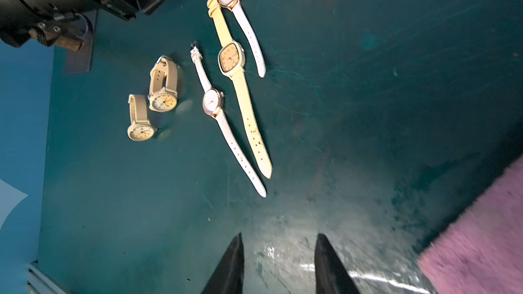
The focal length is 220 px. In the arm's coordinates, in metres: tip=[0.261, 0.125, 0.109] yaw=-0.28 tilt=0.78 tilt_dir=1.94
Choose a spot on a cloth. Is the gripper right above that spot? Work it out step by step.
Cloth: pixel (518, 231)
Where the gripper would land: (338, 207)
Error right in the picture ≈ 0.099 m
Error up in the picture ≈ 0.003 m
Picture right, in the arm's axes = (cos(yaw), sin(yaw)) = (cos(-0.28), sin(-0.28)) = (0.961, -0.276)
Picture up, in the arm's axes = (-sin(yaw), cos(yaw)) = (0.276, 0.961)
Move = error right × picture right + error up × picture up = 0.099 × (0.961, -0.276) + 0.003 × (0.276, 0.961) = (0.096, -0.024) m
Target = tip + move = (0.261, 0.125) + (0.096, -0.024) = (0.357, 0.101) m
Distance to move = √(0.096² + (-0.024)²) = 0.099 m
Lined up (within 0.02 m)? 0.099 ≥ 0.02, so no
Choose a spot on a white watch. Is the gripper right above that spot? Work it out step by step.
White watch: pixel (249, 37)
Where the gripper would land: (338, 207)
Error right in the picture ≈ -0.090 m
Error up in the picture ≈ 0.162 m
Picture right, in the arm's axes = (cos(yaw), sin(yaw)) = (cos(-0.28), sin(-0.28)) = (0.961, -0.276)
Picture up, in the arm's axes = (-sin(yaw), cos(yaw)) = (0.276, 0.961)
Move = error right × picture right + error up × picture up = -0.090 × (0.961, -0.276) + 0.162 × (0.276, 0.961) = (-0.042, 0.181) m
Target = tip + move = (0.261, 0.125) + (-0.042, 0.181) = (0.219, 0.306) m
Distance to move = √((-0.042)² + 0.181²) = 0.186 m
Lined up (within 0.02 m)? 0.186 ≥ 0.02, so no
